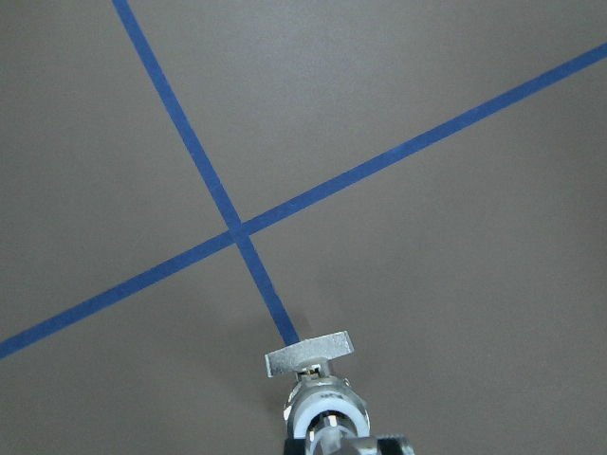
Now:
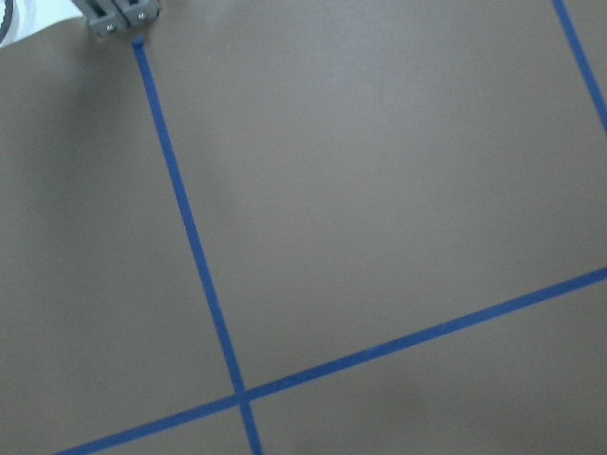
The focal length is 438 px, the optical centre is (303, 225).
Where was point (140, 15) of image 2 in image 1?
out of view
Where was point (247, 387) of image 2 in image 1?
[243, 221]
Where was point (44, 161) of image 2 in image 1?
out of view
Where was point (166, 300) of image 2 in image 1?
[120, 133]
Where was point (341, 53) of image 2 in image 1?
out of view
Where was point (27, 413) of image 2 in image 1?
out of view
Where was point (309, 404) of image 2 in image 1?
[325, 231]
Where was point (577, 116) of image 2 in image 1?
out of view
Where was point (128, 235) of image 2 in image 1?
[60, 62]
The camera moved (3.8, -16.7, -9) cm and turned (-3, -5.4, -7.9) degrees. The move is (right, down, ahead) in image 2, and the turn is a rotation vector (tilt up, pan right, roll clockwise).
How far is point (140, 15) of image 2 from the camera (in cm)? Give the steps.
In image 1: out of view, so can't triangulate
Depth ≈ 43.2 cm
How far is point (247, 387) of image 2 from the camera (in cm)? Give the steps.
In image 1: (243, 221)
Lens distortion: small
Without the rotation = (243, 221) rotated by (3, 5.4, 7.9) degrees = (287, 193)
Shift in y = 193 − 387 = -194 px
Pixels from centre = 193 − 225 = -32 px
Depth = (focal length × move down − pixels from centre × move ahead) / shift = (438 × (-16.7) − (-32) × (-9)) / (-194) = (-7314.6 − 288) / (-194) = -7602.6 / (-194) = 39.2 cm
